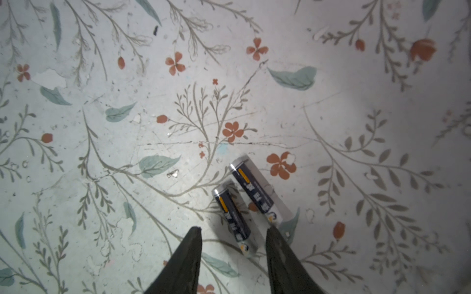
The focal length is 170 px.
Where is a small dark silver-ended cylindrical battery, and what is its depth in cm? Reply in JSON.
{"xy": [221, 193], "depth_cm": 9.8}
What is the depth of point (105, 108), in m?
0.12
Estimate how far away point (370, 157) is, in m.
0.09
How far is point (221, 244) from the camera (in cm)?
10.8
